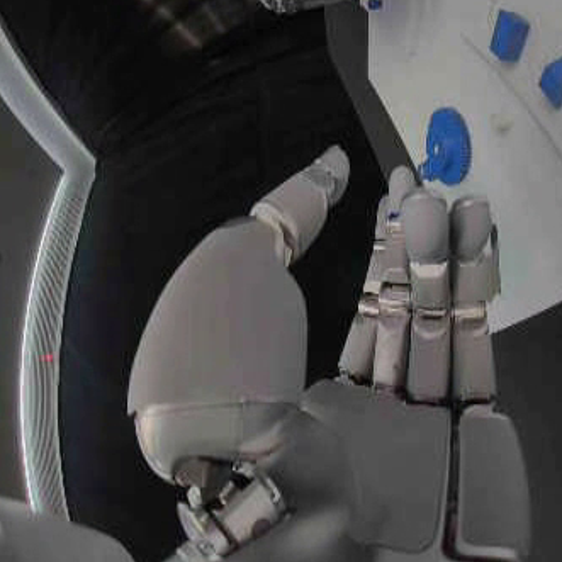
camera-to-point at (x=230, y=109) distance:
110.9 cm
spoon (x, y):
no spoon visible
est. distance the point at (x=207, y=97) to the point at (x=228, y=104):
22.4 cm
